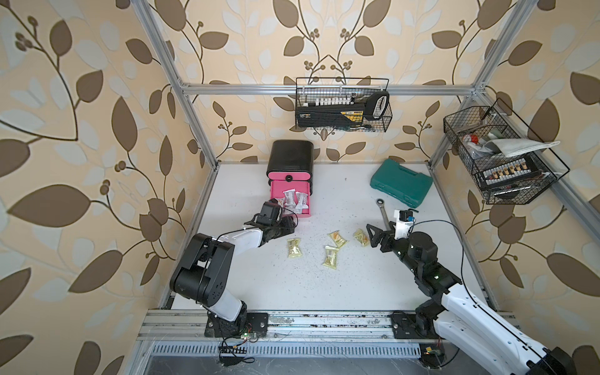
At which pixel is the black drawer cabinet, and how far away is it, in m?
(294, 160), 1.013 m
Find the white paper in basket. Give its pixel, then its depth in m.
(513, 147), 0.638 m
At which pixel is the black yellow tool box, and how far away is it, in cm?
(341, 115), 84.0 cm
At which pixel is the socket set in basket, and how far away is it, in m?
(526, 167), 0.659 m
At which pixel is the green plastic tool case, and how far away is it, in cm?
(410, 186), 109.2 cm
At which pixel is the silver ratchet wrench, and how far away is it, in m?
(380, 202), 1.064 m
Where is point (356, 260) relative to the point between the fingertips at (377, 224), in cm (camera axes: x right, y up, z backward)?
-5.9, -15.5, -8.8
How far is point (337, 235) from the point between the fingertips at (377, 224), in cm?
19.8
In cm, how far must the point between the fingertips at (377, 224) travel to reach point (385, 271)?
20.1
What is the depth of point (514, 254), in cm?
78.0
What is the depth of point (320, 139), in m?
1.154
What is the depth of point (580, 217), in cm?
55.8
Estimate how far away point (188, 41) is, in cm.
82.2
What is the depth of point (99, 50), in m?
0.610
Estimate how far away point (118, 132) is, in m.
0.653
